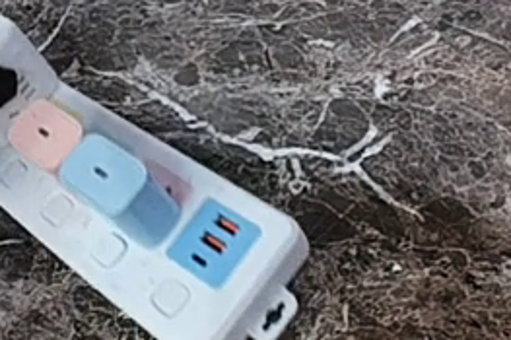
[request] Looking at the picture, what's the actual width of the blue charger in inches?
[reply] 1.0 inches
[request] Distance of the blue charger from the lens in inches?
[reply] 11.3 inches
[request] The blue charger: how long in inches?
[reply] 2.3 inches
